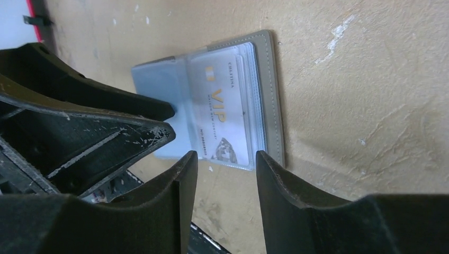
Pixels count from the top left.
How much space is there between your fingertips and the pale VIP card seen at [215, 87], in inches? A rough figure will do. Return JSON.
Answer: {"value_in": 2}
